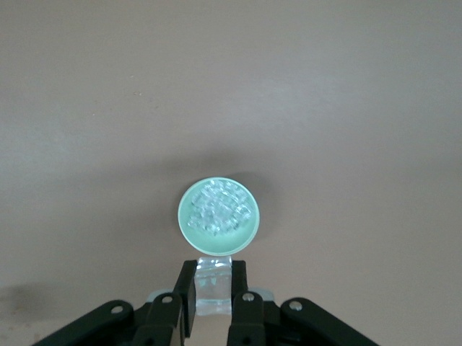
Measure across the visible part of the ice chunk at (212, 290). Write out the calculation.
Real size ≈ 2.9 cm
Opposite edges: (212, 257), (212, 314)
Apparent size = 314 - 257 = 57 px
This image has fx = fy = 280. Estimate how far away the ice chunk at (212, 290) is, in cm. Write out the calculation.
Depth = focal length × real size / apparent size = 280 × 2.9 / 57 = 14.2 cm
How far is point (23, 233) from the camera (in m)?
0.533
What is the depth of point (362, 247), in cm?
52.0
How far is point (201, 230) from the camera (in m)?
0.494
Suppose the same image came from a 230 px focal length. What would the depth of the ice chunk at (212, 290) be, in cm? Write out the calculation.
Depth = focal length × real size / apparent size = 230 × 2.9 / 57 = 11.7 cm
